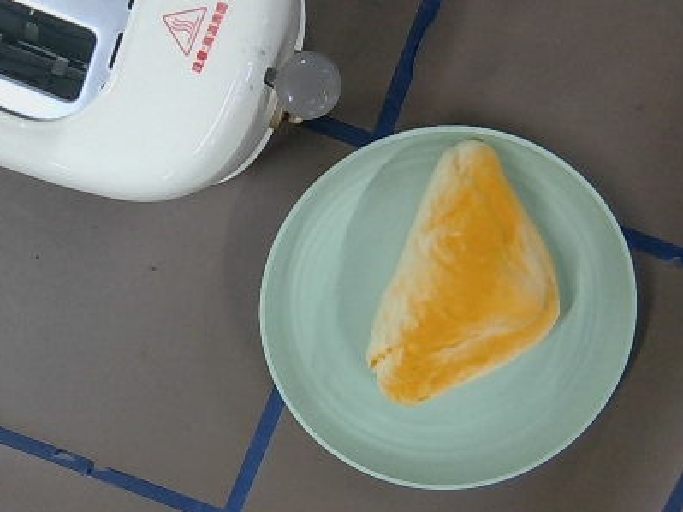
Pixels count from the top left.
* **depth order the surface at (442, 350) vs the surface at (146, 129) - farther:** the surface at (442, 350)
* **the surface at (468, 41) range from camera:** 428 mm
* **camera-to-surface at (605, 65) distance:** 433 mm
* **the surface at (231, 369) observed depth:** 454 mm
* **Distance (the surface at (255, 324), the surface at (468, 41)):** 193 mm
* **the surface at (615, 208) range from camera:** 446 mm
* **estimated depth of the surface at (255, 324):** 450 mm
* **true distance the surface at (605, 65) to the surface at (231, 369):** 263 mm
